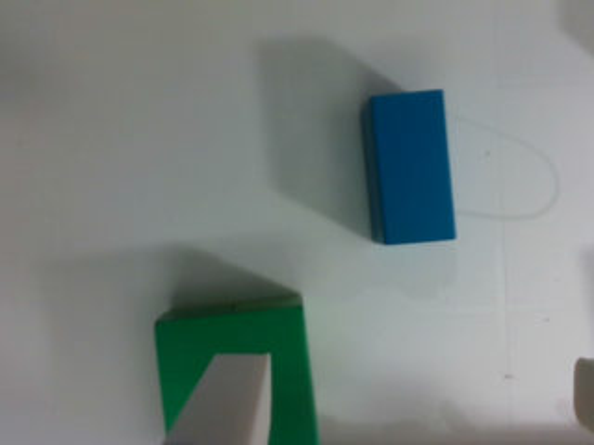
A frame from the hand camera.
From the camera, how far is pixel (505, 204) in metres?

About 0.252 m.

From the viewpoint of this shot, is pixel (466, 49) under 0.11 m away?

No.

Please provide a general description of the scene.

The photo looks down on a pale, lightly marked surface on which a blue rectangular block and a larger green block rest. Both blocks cast soft shadows towards the left. Parts of what appears to be a gripper intrude at the lower edge and the right edge of the view.

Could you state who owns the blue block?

The owner of the blue block cannot be determined from the photo.

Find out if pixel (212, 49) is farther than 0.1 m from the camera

Yes.

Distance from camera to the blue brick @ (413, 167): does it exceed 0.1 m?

Yes.

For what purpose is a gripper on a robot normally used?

A gripper is normally used to grasp, hold and move objects.

